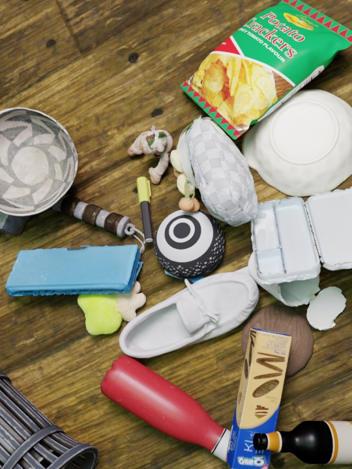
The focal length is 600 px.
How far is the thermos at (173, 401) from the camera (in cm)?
94.8
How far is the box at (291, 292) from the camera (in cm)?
94.6
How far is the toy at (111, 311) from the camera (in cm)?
102.5
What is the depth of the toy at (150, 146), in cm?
103.0
